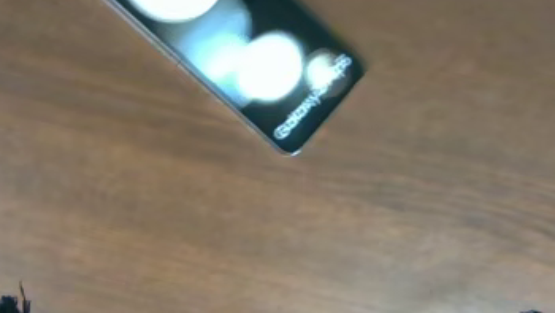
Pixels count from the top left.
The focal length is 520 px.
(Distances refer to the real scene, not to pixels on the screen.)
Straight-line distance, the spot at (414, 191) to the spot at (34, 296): twenty-three centimetres.
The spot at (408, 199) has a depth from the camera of thirty-one centimetres.
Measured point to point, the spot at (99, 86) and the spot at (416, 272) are twenty-two centimetres apart.
